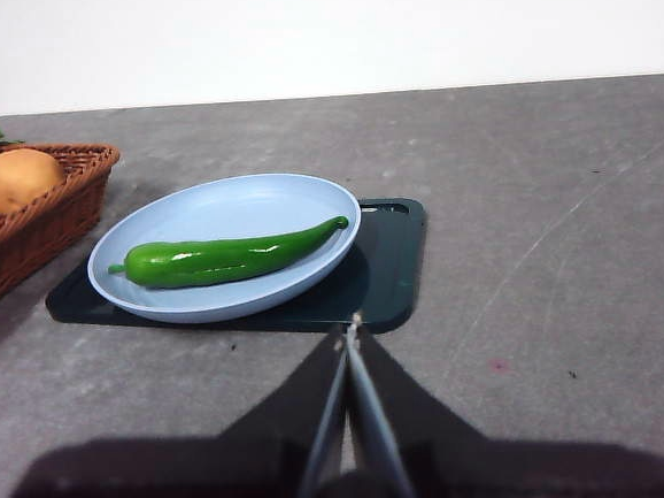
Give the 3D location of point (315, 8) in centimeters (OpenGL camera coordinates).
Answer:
(-2.3, 32.7, -70.3)

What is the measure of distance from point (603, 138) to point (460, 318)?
31.0cm

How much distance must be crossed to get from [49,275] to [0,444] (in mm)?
172

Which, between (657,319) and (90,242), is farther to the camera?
(90,242)

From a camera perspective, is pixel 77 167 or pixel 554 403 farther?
pixel 77 167

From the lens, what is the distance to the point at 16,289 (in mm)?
419

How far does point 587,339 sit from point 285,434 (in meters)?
0.258

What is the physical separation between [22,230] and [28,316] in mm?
65

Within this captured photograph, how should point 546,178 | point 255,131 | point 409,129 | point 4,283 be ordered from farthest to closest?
point 255,131 → point 409,129 → point 546,178 → point 4,283

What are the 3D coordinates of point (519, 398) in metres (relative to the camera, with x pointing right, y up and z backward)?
(0.096, -0.076, -0.264)

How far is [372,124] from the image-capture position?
2.085 feet

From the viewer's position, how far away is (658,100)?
573 millimetres

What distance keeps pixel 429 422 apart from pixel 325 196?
0.354m

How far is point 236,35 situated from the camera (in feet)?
2.443

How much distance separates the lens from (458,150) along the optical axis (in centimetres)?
53.6

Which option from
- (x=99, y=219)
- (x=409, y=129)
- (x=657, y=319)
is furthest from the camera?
(x=409, y=129)

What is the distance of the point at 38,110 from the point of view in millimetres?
880

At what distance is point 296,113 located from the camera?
71.1 cm

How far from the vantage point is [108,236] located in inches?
15.84

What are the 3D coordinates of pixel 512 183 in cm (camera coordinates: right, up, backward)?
(16.2, 5.9, -45.7)

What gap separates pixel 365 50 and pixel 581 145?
1.123ft

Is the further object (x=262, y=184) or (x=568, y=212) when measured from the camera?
(x=262, y=184)

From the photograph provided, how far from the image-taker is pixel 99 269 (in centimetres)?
37.5
